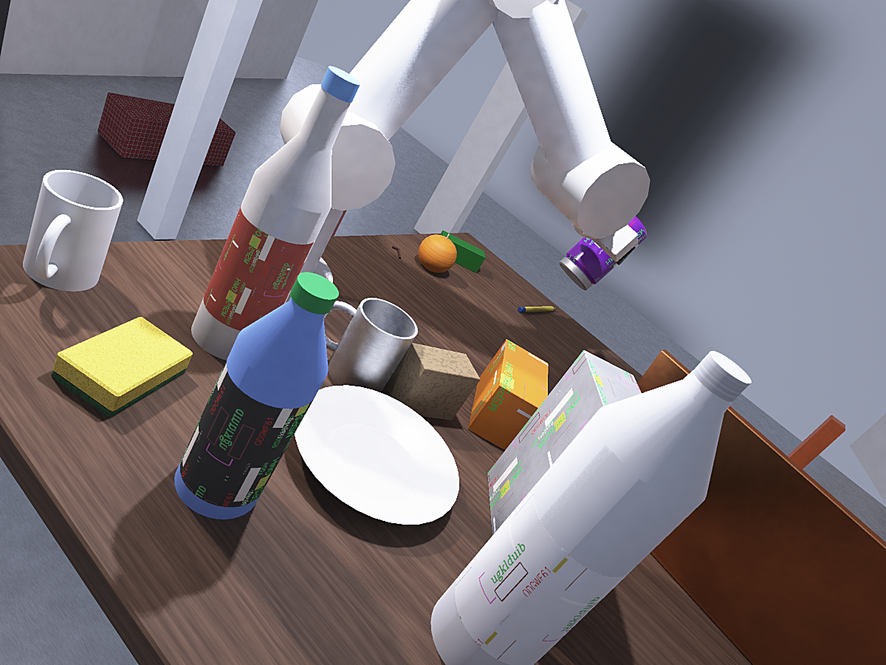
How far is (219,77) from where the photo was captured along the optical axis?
7.251ft

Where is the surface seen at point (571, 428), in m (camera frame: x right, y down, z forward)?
(0.120, 0.089, 0.589)

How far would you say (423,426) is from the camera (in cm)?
69.5

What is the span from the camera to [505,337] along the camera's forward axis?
1.04m

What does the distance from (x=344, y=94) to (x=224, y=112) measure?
387.1 centimetres

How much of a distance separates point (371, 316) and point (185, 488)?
1.007ft

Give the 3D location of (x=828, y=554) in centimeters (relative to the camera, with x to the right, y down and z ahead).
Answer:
(36.7, 21.1, 60.0)

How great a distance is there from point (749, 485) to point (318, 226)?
0.50 metres

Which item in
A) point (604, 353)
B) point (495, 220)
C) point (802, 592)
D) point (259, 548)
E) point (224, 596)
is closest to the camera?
point (224, 596)

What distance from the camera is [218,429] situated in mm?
454

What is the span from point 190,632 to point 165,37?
4.15 m

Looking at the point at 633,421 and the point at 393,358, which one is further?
the point at 393,358

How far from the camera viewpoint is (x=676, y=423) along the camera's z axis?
0.39m

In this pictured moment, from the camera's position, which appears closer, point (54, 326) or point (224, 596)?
point (224, 596)

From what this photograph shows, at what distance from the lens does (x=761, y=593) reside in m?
0.66

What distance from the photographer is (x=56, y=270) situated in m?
0.59

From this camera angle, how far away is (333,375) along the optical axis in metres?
0.71
